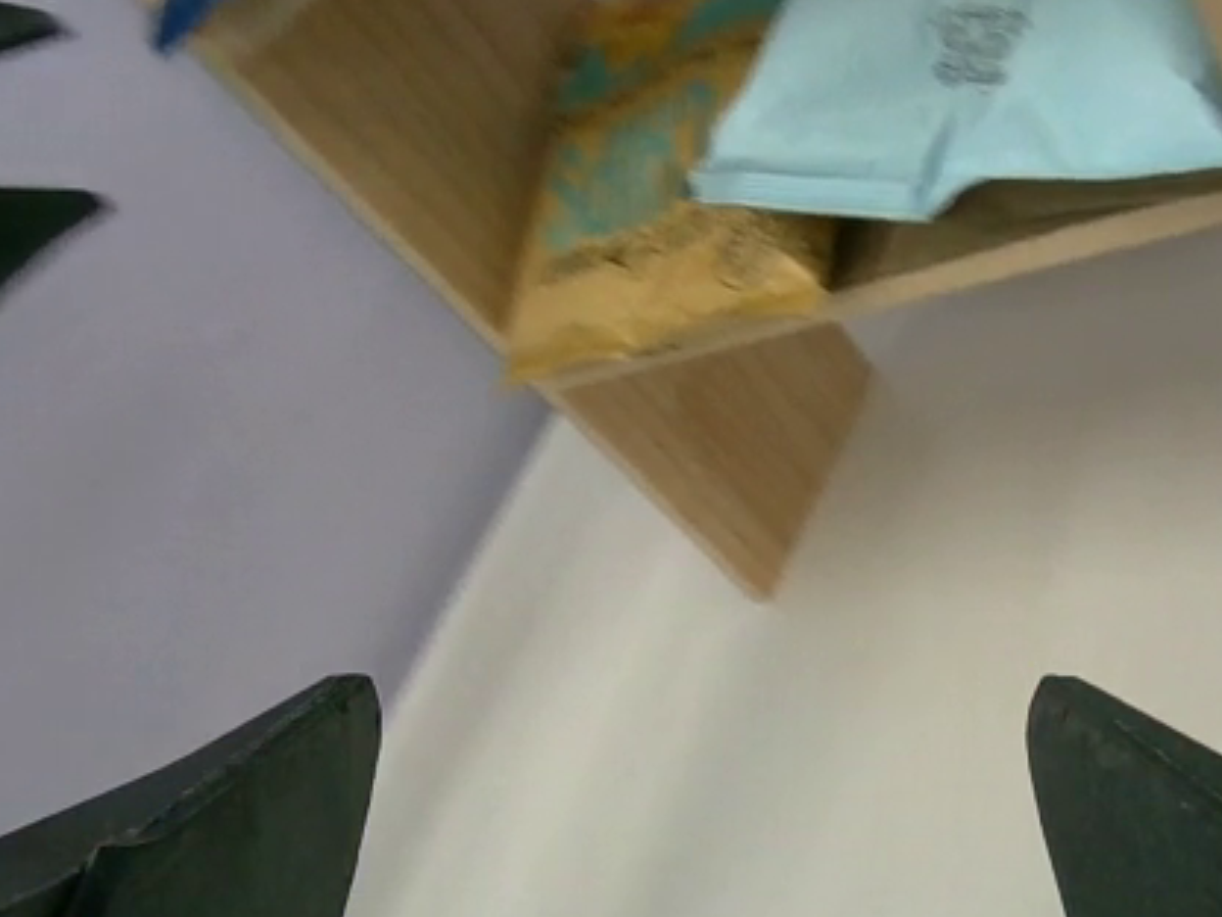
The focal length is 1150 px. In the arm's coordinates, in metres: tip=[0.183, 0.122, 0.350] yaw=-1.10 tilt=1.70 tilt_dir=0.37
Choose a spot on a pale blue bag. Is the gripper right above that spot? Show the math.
Pale blue bag: at (988, 27)
Going straight down, the gripper lands: below the image
Error right in the image ≈ 0.074 m
Error up in the image ≈ 0.288 m
Image right, in the arm's axes = (cos(yaw), sin(yaw)) = (cos(-1.10), sin(-1.10)) = (0.454, -0.891)
Image up, in the arm's axes = (-sin(yaw), cos(yaw)) = (0.891, 0.454)
Move = error right × image right + error up × image up = 0.074 × (0.454, -0.891) + 0.288 × (0.891, 0.454) = (0.290, 0.065) m
Target = tip + move = (0.183, 0.122) + (0.290, 0.065) = (0.473, 0.187) m
Length of the move = √(0.290² + 0.065²) = 0.297 m
Lined up (within 0.02 m)? 0.297 ≥ 0.02, so no
